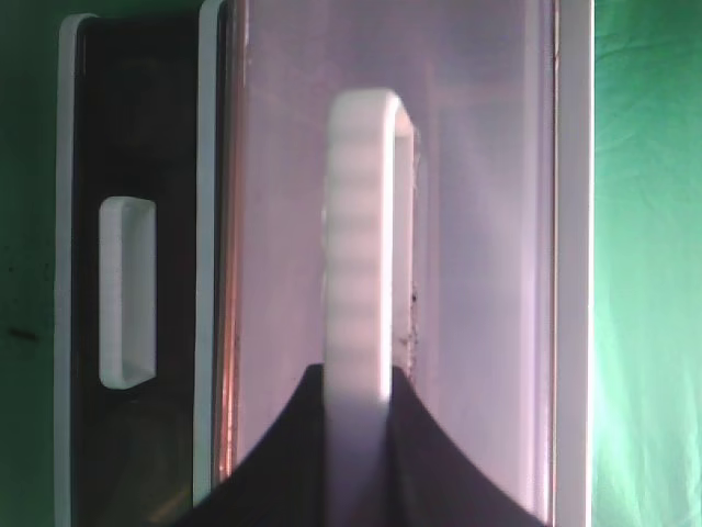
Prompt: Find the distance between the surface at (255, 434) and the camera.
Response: Looks like 0.299 metres.

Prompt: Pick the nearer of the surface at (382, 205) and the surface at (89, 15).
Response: The surface at (382, 205), by the look of it.

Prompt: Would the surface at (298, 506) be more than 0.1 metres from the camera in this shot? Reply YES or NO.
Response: NO

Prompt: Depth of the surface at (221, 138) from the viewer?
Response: It's roughly 0.308 metres from the lens.

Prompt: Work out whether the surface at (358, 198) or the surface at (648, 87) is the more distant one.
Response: The more distant is the surface at (648, 87).

